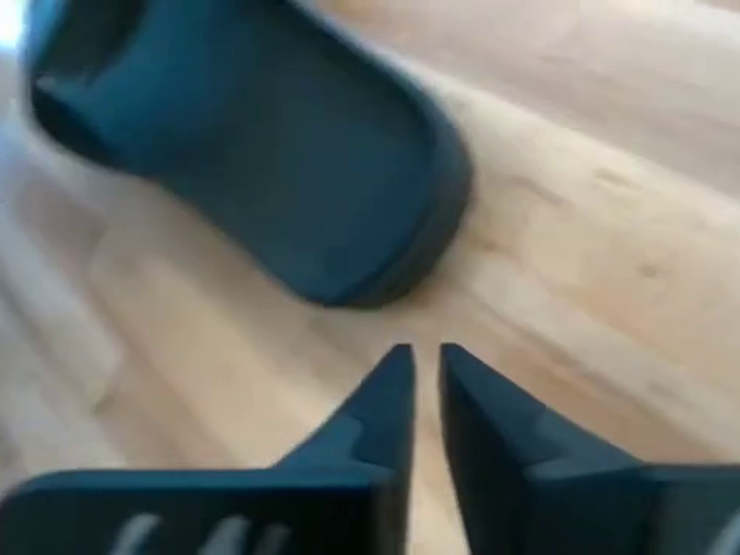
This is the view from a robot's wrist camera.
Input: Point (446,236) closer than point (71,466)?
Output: yes
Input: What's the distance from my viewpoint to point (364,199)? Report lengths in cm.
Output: 18 cm
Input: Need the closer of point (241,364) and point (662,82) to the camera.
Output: point (662,82)
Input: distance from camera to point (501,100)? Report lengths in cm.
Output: 17 cm
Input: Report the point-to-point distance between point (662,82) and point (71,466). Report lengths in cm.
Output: 31 cm
